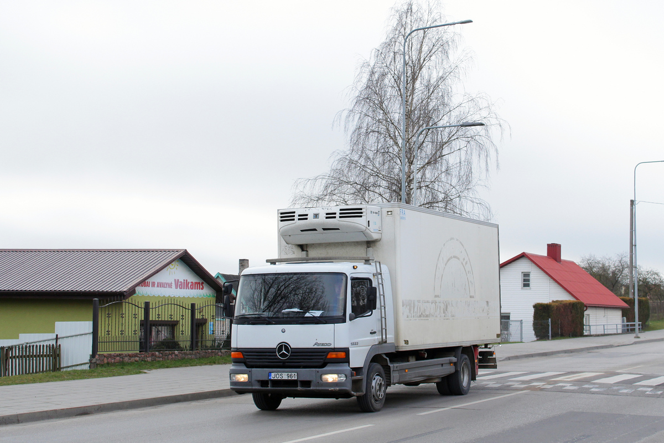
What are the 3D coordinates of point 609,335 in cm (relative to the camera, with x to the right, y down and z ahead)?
(1977, 814, 4953)

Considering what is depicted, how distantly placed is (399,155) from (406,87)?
10.5 ft

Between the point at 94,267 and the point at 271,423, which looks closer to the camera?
the point at 271,423

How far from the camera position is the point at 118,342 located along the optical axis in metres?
20.3

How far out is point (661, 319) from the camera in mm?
75375

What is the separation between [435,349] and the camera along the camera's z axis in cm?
1355

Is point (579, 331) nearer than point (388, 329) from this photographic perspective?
No

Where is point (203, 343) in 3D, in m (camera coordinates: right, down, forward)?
(-4.40, 4.15, 23.78)

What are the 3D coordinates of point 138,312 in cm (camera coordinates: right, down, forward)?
(-611, 286, 2195)

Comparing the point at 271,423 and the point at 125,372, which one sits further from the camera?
the point at 125,372

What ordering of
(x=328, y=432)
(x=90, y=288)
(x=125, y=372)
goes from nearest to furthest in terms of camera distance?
(x=328, y=432), (x=125, y=372), (x=90, y=288)

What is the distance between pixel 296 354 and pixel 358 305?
1.25 metres

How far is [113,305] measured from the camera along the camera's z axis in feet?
69.7

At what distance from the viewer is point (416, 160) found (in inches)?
914

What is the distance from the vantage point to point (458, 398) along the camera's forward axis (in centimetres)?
1351

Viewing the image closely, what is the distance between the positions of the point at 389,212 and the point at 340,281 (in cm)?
175

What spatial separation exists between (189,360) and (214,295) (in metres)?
5.14

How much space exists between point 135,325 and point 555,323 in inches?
1209

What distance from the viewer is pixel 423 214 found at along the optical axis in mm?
12812

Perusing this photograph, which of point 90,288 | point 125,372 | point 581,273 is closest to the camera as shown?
point 125,372

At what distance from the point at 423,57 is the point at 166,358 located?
16.0 m

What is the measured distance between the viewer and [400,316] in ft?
38.5

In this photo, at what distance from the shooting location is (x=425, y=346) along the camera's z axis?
12.4 m
